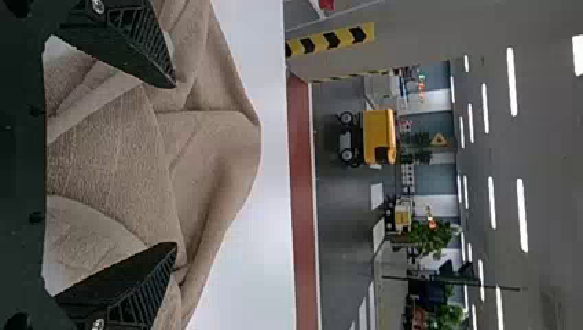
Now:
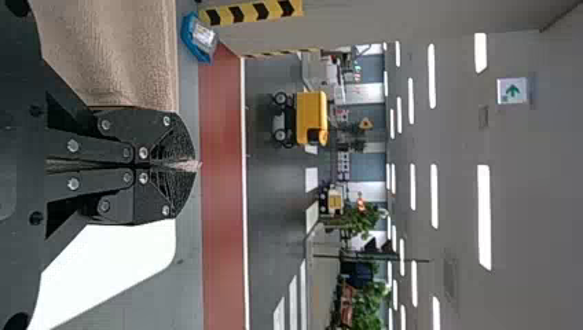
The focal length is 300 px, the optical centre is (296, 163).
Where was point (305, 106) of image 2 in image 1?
[373, 125]
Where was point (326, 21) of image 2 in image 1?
[399, 42]
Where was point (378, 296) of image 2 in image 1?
[454, 321]
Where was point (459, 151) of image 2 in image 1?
[554, 166]
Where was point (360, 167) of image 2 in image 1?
[427, 179]
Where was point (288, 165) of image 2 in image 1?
[353, 183]
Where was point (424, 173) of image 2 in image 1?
[506, 190]
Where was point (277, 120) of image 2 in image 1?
[342, 139]
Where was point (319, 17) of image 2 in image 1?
[392, 39]
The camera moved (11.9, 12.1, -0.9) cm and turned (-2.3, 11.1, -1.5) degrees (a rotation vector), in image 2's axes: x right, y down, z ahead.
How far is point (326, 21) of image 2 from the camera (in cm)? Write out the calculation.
Match in image 1: (399, 42)
Lens distortion: small
With the camera's turn undone = (399, 42) rotated by (2.3, -11.1, 1.5) degrees = (342, 36)
Shift in x = 342 - 326 = 16 px
Pixels from centre = 342 - 296 = 46 px
Depth = (focal length * move right - pixels from centre * move ahead) / shift = (300 * 11.9 - 46 * (-0.9)) / 16 = (3570 - (-41.4)) / 16 = 3611.4 / 16 = 225.7 cm
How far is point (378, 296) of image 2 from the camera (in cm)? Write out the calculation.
Match in image 1: (454, 321)
Lens distortion: small
With the camera's turn undone = (454, 321) rotated by (2.3, -11.1, 1.5) degrees = (380, 298)
Shift in x = 380 - 378 = 2 px, too small to triangulate
Depth: about 1231.1 cm
